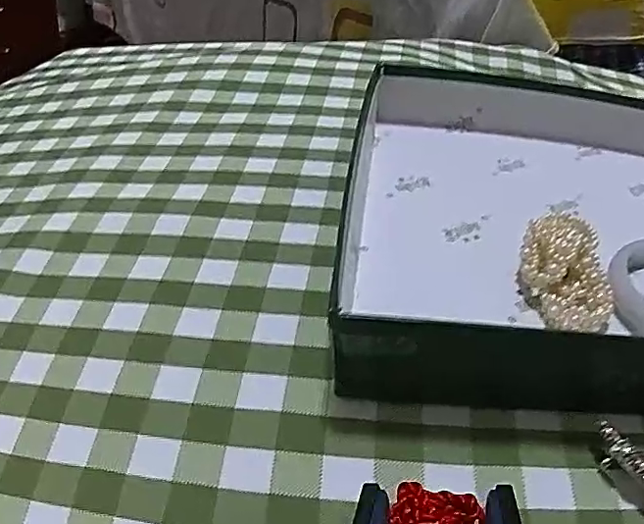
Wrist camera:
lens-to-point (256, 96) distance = 14.8 inches
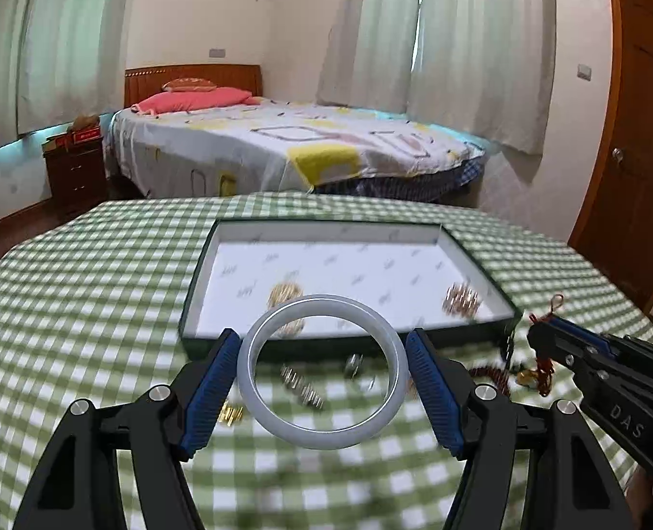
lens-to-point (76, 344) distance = 8.1 inches
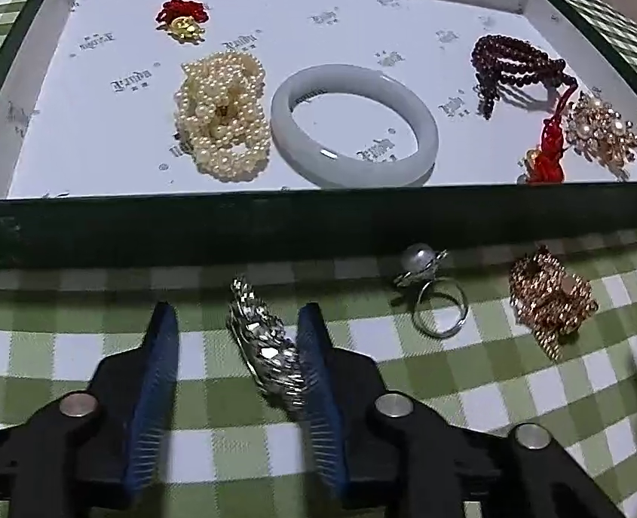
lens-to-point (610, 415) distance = 5.4 inches
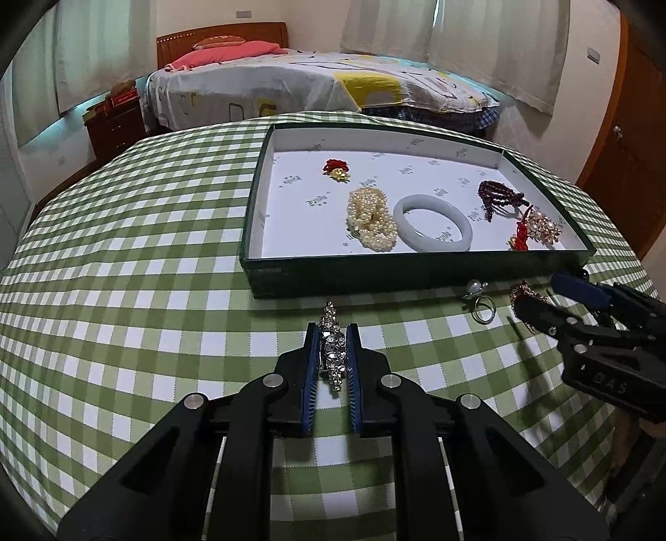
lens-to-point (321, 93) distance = 17.3 inches
